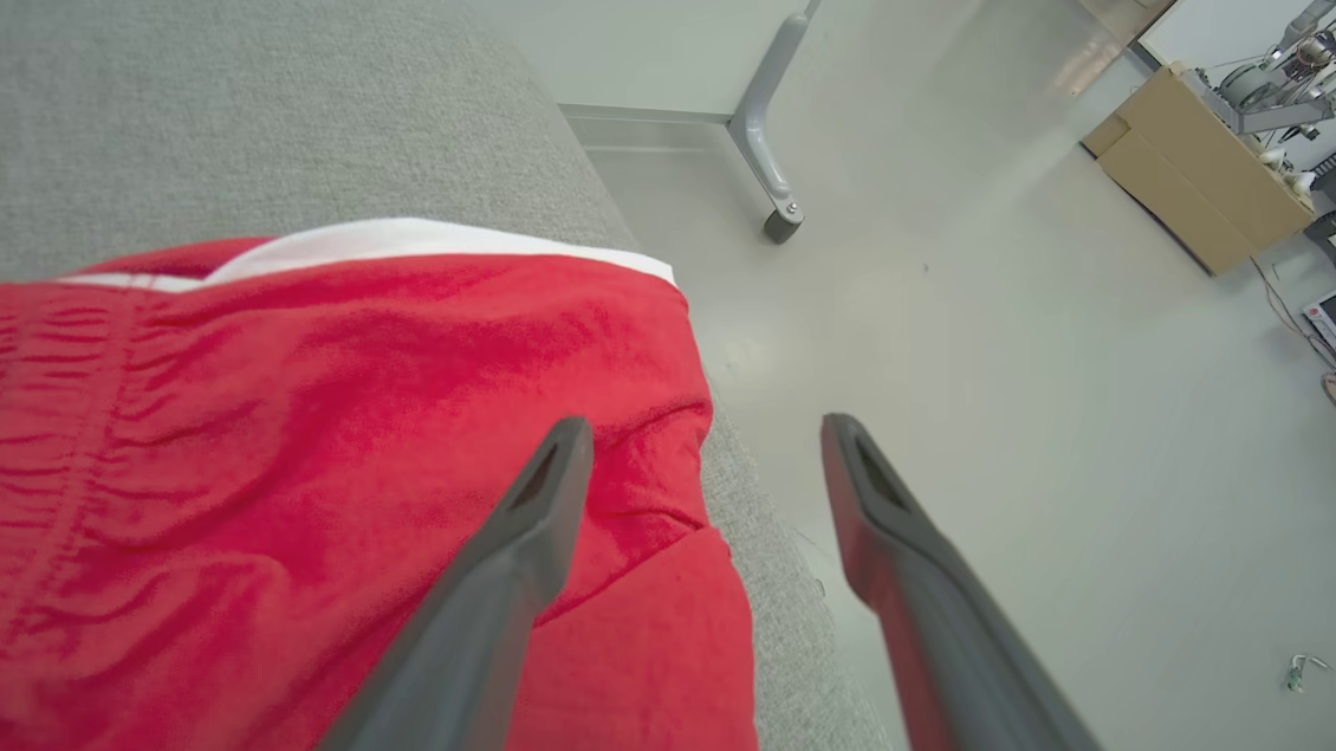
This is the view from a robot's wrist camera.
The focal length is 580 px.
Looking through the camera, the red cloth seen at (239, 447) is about 4.3 inches away.
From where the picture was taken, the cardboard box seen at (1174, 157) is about 67.1 inches away.
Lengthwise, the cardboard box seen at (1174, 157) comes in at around 23.3 inches.
